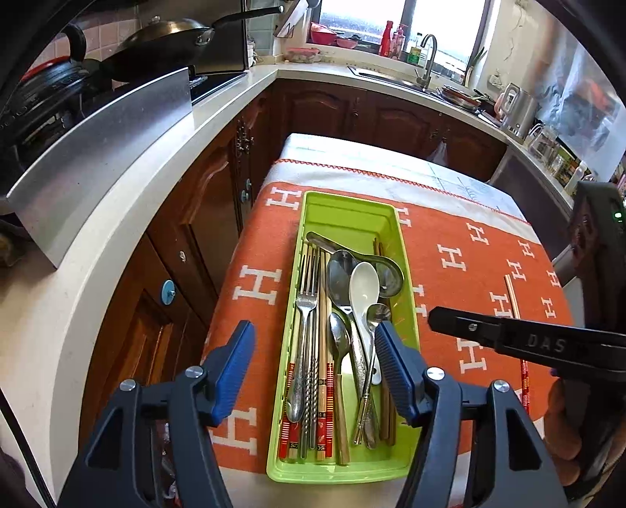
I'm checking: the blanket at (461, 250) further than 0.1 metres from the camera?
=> yes
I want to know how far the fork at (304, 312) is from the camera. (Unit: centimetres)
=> I'd say 23.4 centimetres.
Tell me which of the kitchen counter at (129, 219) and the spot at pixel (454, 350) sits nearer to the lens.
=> The kitchen counter at (129, 219), it seems.
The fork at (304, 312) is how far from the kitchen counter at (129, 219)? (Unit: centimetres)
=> About 19.6 centimetres, straight-line.
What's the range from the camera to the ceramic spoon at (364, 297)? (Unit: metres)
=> Somewhere near 0.241 metres.
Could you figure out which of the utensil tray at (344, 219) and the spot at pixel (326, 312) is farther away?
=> The utensil tray at (344, 219) is the farther one.
